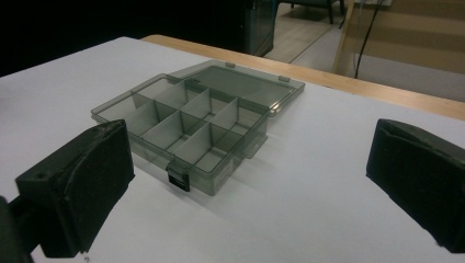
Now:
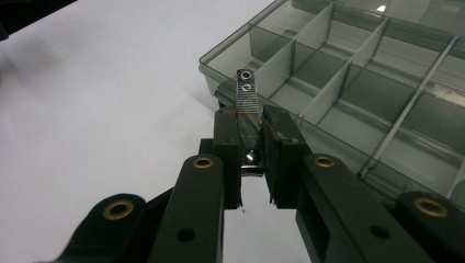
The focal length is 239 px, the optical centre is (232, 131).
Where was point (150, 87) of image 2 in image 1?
[59, 132]
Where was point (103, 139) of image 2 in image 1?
[11, 168]
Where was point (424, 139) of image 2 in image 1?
[225, 152]
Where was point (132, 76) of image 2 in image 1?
[46, 126]
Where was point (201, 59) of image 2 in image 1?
[92, 111]
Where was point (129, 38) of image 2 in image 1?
[51, 101]
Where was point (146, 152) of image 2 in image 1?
hidden
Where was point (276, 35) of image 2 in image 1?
[145, 98]
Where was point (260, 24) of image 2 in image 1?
[140, 92]
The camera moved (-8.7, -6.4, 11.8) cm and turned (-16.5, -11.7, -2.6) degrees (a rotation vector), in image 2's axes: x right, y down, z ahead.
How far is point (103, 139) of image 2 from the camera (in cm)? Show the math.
Match in image 1: (11, 168)
Lens distortion: small
With the camera's turn undone = (11, 168) rotated by (16.5, 11.7, 2.6) degrees = (88, 90)
Parallax in y = 90 - 139 = -49 px
Pixels from centre = 90 - 131 = -41 px
Depth = (focal length * move down - pixels from centre * move ahead) / parallax = (239 * (-6.4) - (-41) * 11.8) / (-49) = (-1529.6 - (-483.8)) / (-49) = -1045.8 / (-49) = 21.3 cm
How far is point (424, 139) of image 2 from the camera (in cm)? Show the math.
Match in image 1: (225, 152)
Lens distortion: small
With the camera's turn undone = (225, 152) rotated by (16.5, 11.7, 2.6) degrees = (275, 83)
Parallax in x = 275 - 424 = -149 px
Pixels from centre = 275 - 232 = 43 px
Depth = (focal length * move right - pixels from centre * move ahead) / parallax = (239 * (-8.7) - 43 * 11.8) / (-149) = (-2079.3 - 507.4) / (-149) = -2586.7 / (-149) = 17.4 cm
